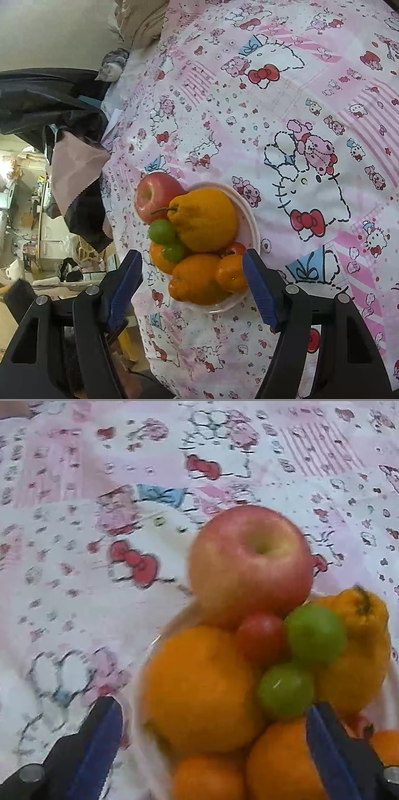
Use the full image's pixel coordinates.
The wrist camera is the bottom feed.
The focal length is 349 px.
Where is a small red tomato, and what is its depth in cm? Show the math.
Location: (261, 638)
Edges: (258, 613), (263, 668)
Span in the image = √((263 - 258)² + (668 - 613)²) = 55 px
Real span ≈ 3.0 cm
Distance = focal length × real span / span in the image = 349 × 3.0 / 55 = 19.0 cm
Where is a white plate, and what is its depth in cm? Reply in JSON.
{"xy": [148, 762], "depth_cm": 20.5}
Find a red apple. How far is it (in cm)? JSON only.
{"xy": [250, 565], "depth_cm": 19.4}
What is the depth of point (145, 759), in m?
0.205
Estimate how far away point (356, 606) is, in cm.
18.4
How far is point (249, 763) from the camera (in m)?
0.185
